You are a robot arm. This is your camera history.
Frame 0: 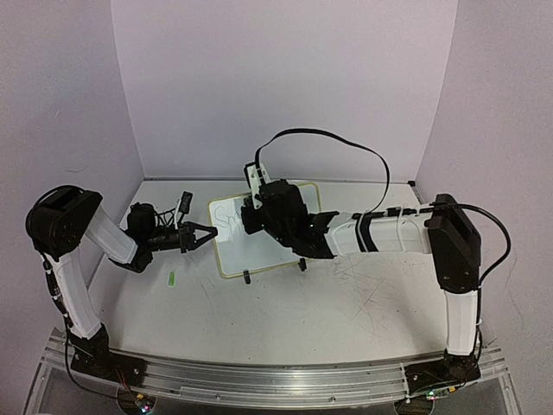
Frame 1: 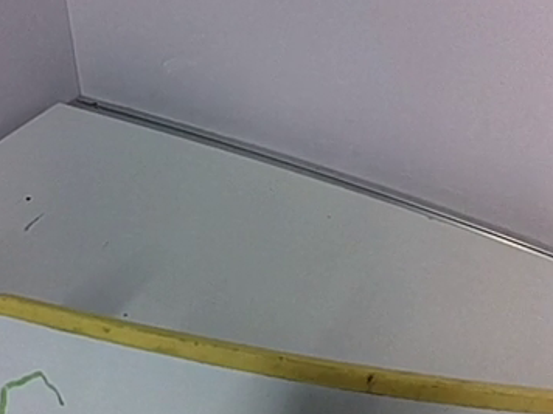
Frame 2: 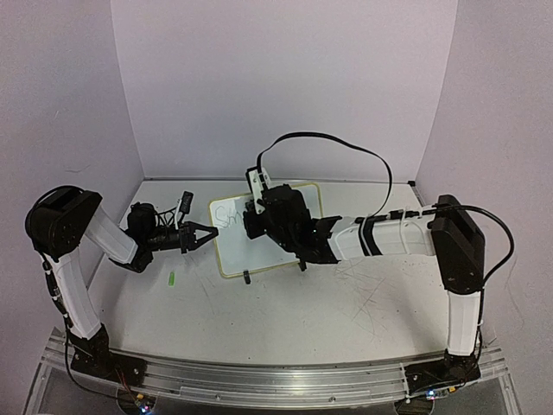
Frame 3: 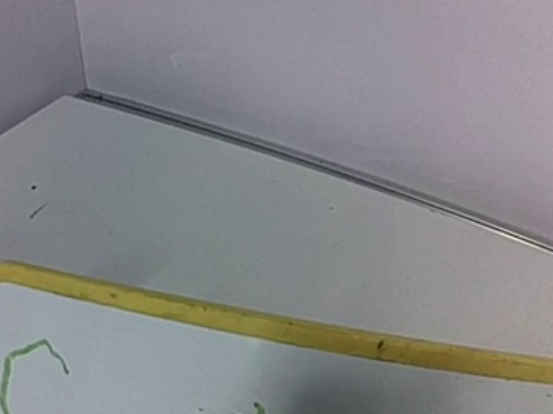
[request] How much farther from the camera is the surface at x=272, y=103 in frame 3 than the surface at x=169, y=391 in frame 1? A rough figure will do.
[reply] 43 centimeters
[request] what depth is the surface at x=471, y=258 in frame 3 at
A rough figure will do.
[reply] 45 centimeters
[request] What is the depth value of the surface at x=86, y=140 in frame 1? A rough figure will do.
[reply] 58 centimeters
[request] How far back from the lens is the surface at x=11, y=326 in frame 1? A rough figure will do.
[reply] 15 centimeters
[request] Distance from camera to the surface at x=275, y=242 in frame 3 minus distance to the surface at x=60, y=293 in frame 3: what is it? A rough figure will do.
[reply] 30 centimeters
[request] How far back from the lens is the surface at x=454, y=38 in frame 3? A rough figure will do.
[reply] 44 centimeters
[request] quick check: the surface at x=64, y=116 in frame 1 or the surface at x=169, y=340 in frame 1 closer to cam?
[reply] the surface at x=169, y=340 in frame 1
